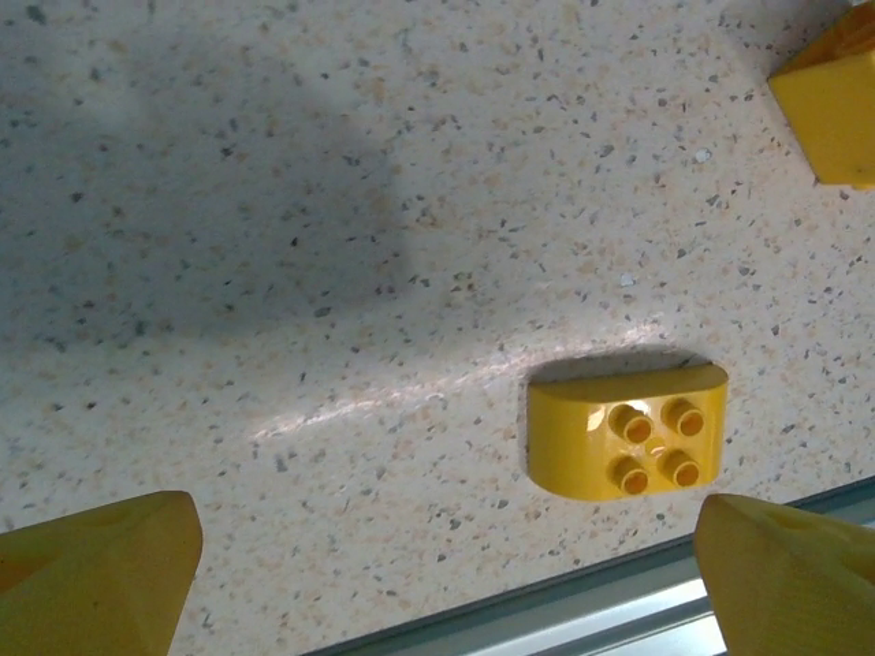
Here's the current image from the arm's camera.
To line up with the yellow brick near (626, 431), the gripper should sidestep right.
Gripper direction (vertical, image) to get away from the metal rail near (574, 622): up.
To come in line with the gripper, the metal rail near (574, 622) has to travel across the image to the left.
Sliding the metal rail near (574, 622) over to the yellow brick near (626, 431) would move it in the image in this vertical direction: up.
